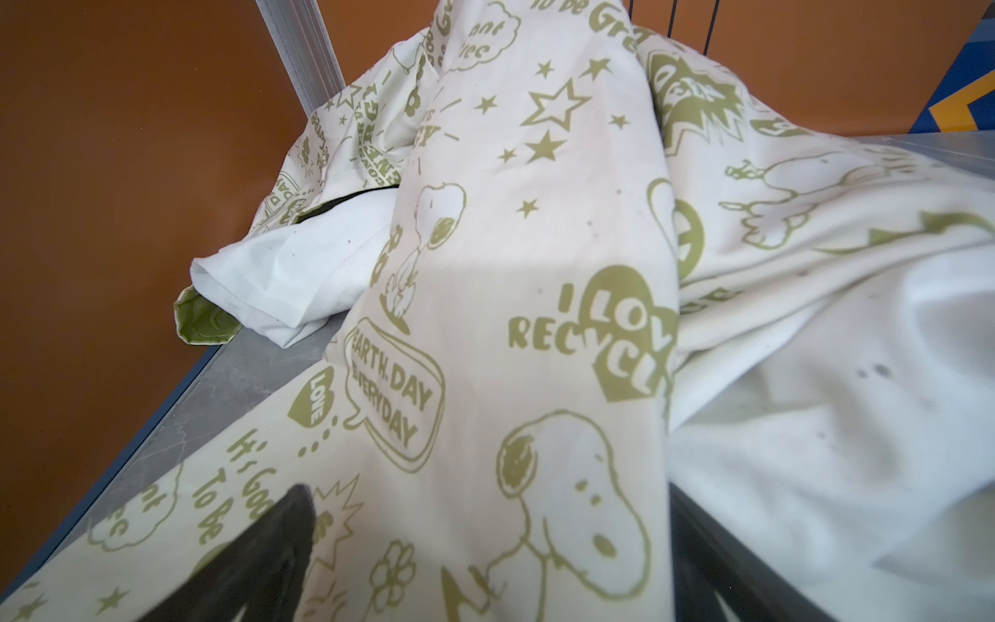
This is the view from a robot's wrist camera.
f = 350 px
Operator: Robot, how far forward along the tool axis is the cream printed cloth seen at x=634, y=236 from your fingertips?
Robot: 29mm forward.
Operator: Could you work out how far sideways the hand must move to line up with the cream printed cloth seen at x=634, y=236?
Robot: About 40mm to the right.
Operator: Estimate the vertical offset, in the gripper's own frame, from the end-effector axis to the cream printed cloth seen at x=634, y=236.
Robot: It's 61mm up.
